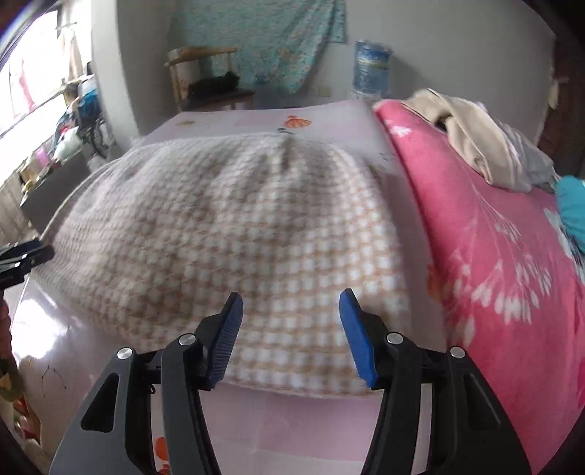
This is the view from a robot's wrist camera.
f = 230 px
<question>Please estimate how far the point at column 422, row 293 lies from the point at column 298, row 331. Report lengths in inches. A rough figure will do.</question>
<answer>~4 in</answer>
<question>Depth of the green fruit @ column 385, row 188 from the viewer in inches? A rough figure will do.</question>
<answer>I can't spot any green fruit.</answer>
<question>I'm wondering how far the point at column 242, row 287 is from the point at column 329, row 372. Report lengths in inches. A rough figure will do.</question>
<answer>~3 in</answer>
<question>Give me the depth of the garment @ column 234, row 234. Report lengths in inches. A rough figure will do.</question>
<answer>~7 in</answer>
